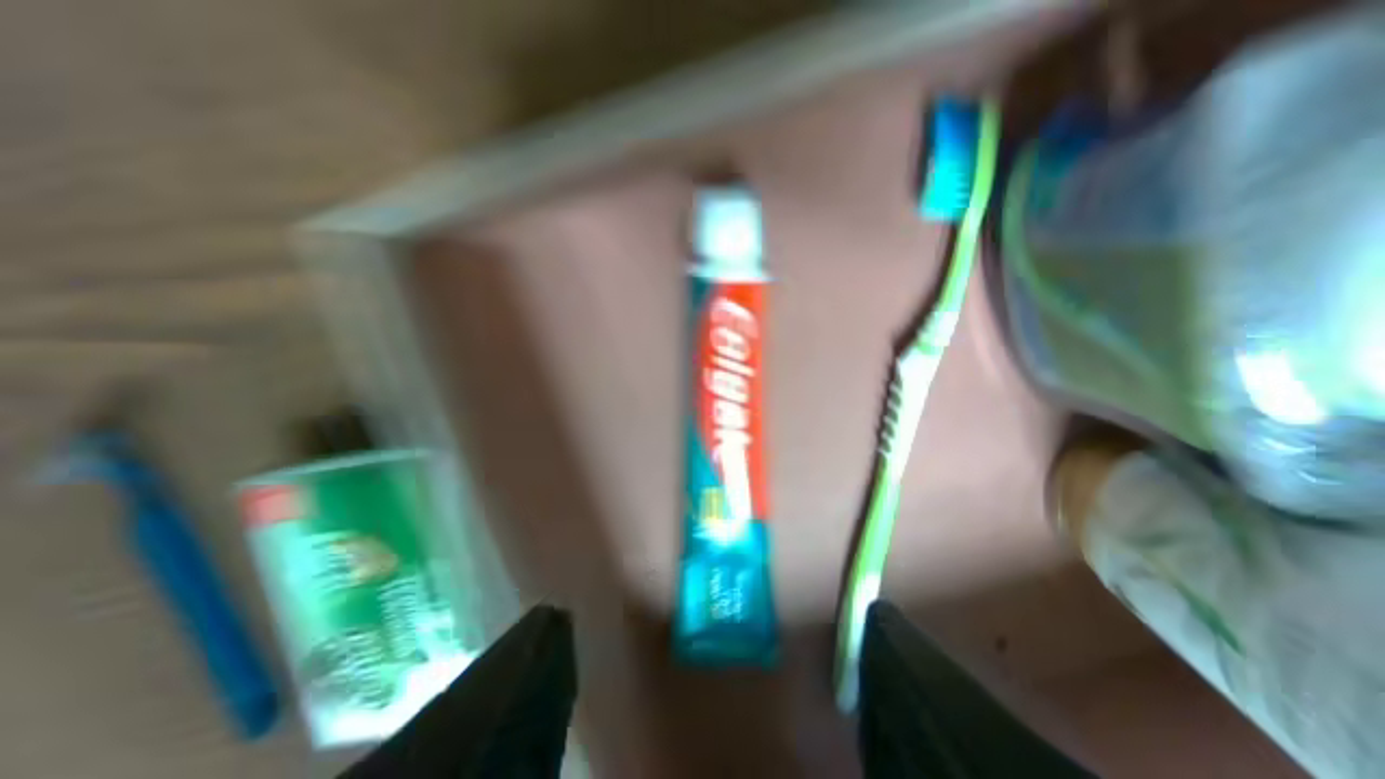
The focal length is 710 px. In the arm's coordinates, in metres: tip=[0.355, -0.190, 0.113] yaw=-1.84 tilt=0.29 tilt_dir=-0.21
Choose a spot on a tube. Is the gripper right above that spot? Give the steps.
Tube: pixel (726, 464)
Spot straight below the gripper: (700, 446)
Error right in the picture ≈ 0.008 m
Error up in the picture ≈ -0.005 m
Picture right, in the arm's axes = (cos(yaw), sin(yaw)) = (cos(-1.84), sin(-1.84)) = (-0.266, -0.964)
Picture up, in the arm's axes = (-sin(yaw), cos(yaw)) = (0.964, -0.266)
Move = error right × picture right + error up × picture up = 0.008 × (-0.266, -0.964) + (-0.005) × (0.964, -0.266) = (-0.007, -0.006) m
Target = tip + move = (0.355, -0.190) + (-0.007, -0.006) = (0.348, -0.196) m
Distance to move = √((-0.007)² + (-0.006)²) = 0.009 m
Lined up (within 0.02 m)? 0.009 < 0.02, so yes
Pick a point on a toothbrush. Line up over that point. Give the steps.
Toothbrush: pixel (907, 442)
Spot straight below the gripper: (700, 446)
Error right in the picture ≈ 0.064 m
Error up in the picture ≈ -0.001 m
Picture right, in the arm's axes = (cos(yaw), sin(yaw)) = (cos(-1.84), sin(-1.84)) = (-0.266, -0.964)
Picture up, in the arm's axes = (-sin(yaw), cos(yaw)) = (0.964, -0.266)
Move = error right × picture right + error up × picture up = 0.064 × (-0.266, -0.964) + (-0.001) × (0.964, -0.266) = (-0.018, -0.061) m
Target = tip + move = (0.355, -0.190) + (-0.018, -0.061) = (0.337, -0.251) m
Distance to move = √((-0.018)² + (-0.061)²) = 0.064 m
Lined up before the move (within 0.02 m)? 0.064 ≥ 0.02, so no
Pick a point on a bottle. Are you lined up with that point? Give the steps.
Bottle: pixel (1169, 260)
Spot straight below the gripper: (700, 446)
Error right in the picture ≈ 0.078 m
Error up in the picture ≈ 0.052 m
Picture right, in the arm's axes = (cos(yaw), sin(yaw)) = (cos(-1.84), sin(-1.84)) = (-0.266, -0.964)
Picture up, in the arm's axes = (-sin(yaw), cos(yaw)) = (0.964, -0.266)
Move = error right × picture right + error up × picture up = 0.078 × (-0.266, -0.964) + 0.052 × (0.964, -0.266) = (0.029, -0.089) m
Target = tip + move = (0.355, -0.190) + (0.029, -0.089) = (0.384, -0.279) m
Distance to move = √(0.029² + (-0.089)²) = 0.094 m
Lined up (within 0.02 m)? 0.094 ≥ 0.02, so no
